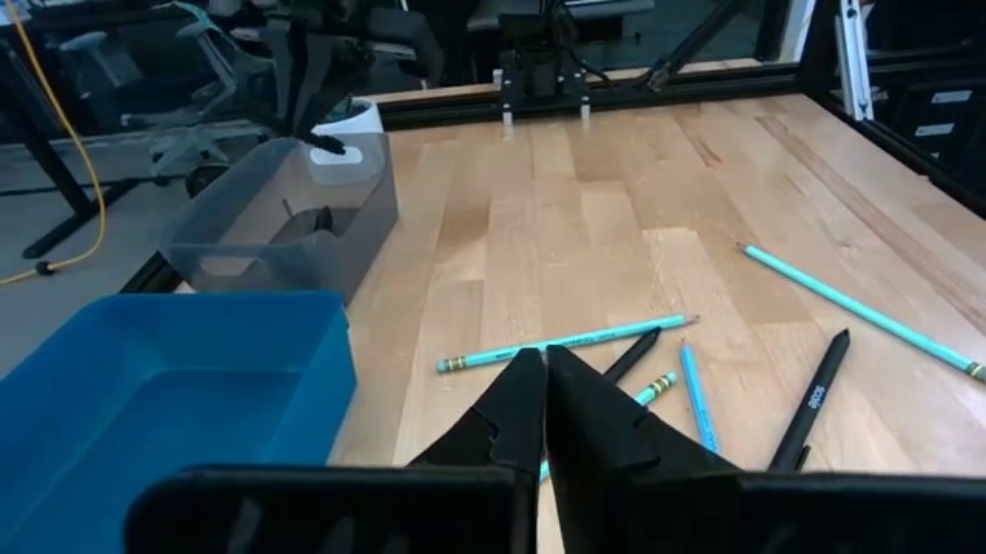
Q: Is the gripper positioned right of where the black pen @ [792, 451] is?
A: no
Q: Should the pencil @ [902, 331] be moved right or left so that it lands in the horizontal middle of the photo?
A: left
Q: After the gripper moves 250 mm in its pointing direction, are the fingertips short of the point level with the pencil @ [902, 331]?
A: no
